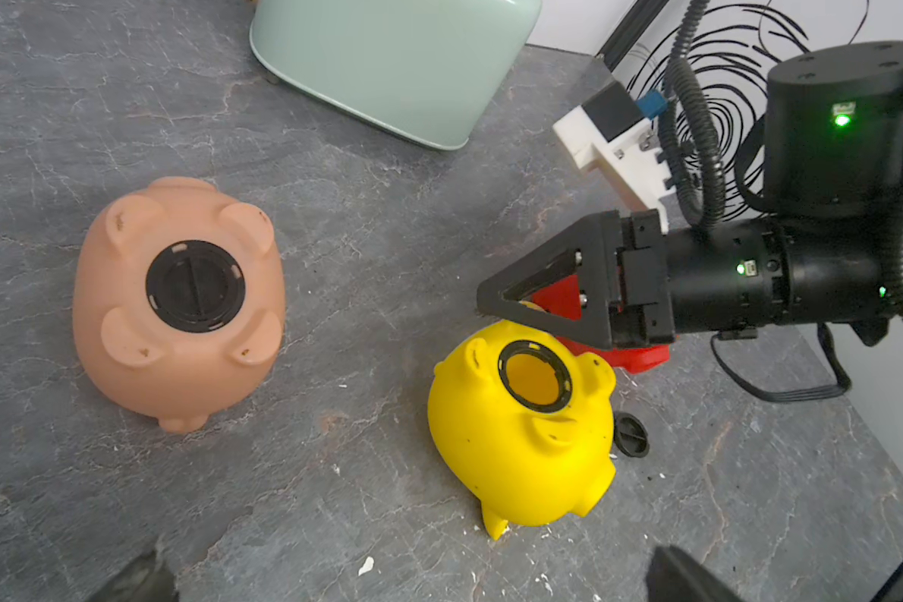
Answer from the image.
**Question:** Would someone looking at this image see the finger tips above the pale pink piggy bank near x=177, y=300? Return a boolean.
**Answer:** False.

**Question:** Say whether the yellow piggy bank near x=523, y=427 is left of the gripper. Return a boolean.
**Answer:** false

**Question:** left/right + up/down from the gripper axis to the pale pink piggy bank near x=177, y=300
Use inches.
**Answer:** The alignment correction needed for the pale pink piggy bank near x=177, y=300 in the tool frame is 4.2 inches left and 1.1 inches down.

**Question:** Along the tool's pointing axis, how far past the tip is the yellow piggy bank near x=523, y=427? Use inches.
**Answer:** 6.0 inches forward.

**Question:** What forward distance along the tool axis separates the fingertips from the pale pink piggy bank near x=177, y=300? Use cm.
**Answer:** The pale pink piggy bank near x=177, y=300 is 14.6 centimeters ahead.

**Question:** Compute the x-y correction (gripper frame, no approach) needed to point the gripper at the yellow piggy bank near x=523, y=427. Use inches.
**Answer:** The in-plane displacement from the gripper axis to the yellow piggy bank near x=523, y=427 amounts to 2.5 inches right and 4.1 inches down.

